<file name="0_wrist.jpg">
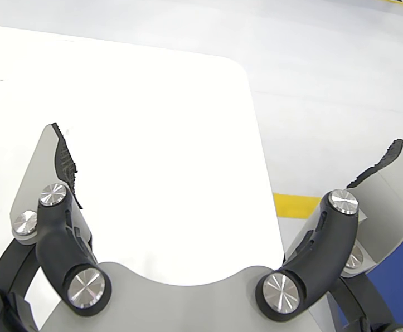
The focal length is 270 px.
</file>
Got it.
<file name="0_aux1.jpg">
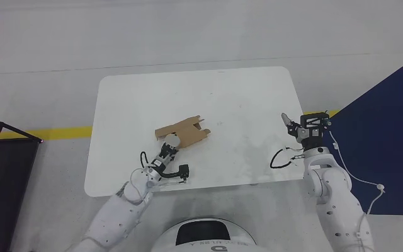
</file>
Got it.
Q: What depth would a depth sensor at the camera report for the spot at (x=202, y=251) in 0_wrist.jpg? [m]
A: About 0.33 metres.
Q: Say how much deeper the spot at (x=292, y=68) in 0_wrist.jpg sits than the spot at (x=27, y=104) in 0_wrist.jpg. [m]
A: About 1.23 metres.
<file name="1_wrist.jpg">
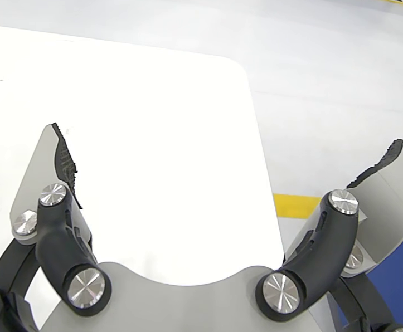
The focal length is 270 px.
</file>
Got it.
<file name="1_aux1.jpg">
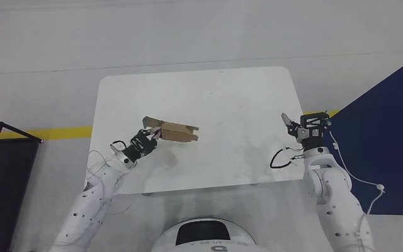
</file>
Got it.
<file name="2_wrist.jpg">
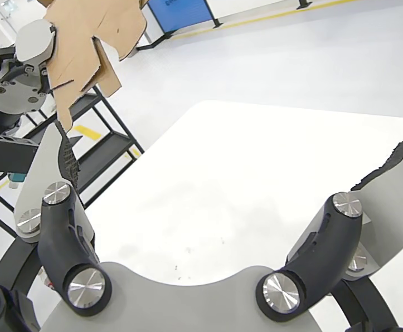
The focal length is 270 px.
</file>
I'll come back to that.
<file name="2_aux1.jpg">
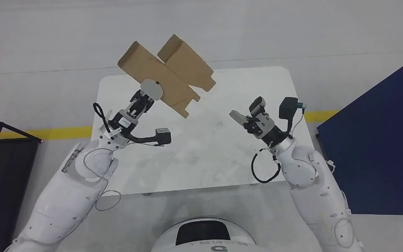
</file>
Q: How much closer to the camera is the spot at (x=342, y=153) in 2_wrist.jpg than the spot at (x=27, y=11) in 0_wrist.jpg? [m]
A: 0.93 metres.
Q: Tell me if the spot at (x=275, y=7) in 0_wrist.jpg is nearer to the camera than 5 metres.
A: Yes.
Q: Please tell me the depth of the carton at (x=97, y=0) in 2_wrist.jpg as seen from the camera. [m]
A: About 0.20 metres.
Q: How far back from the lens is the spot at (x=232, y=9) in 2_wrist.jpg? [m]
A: About 3.37 metres.
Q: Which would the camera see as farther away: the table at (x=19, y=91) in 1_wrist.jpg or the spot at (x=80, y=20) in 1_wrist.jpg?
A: The spot at (x=80, y=20) in 1_wrist.jpg.
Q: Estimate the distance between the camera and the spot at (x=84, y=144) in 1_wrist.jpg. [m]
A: About 0.37 metres.
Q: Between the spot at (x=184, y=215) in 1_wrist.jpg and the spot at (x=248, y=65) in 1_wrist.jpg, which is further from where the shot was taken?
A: The spot at (x=248, y=65) in 1_wrist.jpg.
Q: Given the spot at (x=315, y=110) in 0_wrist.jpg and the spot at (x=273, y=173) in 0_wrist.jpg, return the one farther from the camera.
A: The spot at (x=315, y=110) in 0_wrist.jpg.
